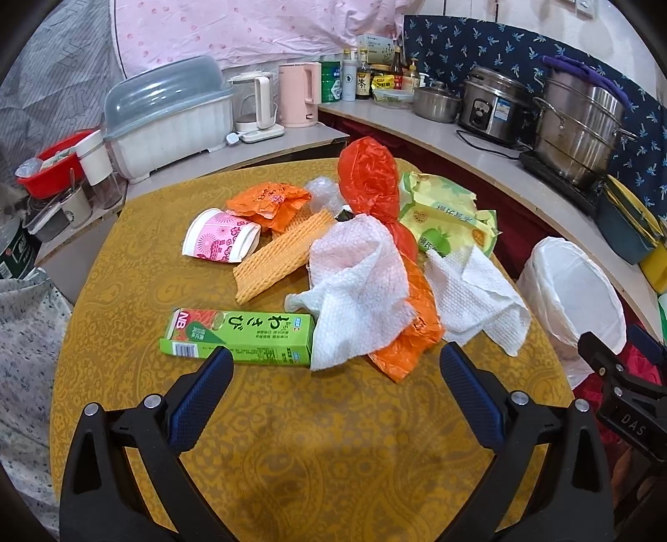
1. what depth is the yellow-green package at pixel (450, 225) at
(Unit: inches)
Approximately 11.7 inches.
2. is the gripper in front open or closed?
it's open, with its jaws spread wide apart.
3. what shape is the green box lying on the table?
long and rectangular
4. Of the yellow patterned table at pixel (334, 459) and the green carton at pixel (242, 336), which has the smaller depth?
It looks like the yellow patterned table is nearer.
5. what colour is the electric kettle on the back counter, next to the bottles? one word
pink
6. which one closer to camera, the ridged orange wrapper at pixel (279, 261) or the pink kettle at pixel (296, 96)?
The ridged orange wrapper is closer to the camera.
